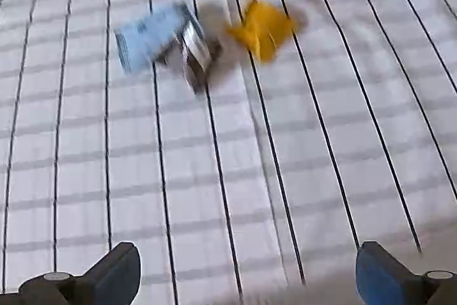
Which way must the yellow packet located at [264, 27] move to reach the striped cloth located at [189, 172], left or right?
left

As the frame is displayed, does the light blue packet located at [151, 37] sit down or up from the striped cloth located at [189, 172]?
up

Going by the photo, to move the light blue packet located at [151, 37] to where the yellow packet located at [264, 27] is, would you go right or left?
right

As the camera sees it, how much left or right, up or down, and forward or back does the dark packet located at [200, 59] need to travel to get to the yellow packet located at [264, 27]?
2.2 inches right, 1.4 inches up, 1.2 inches forward

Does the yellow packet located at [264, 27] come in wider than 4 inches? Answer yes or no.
no

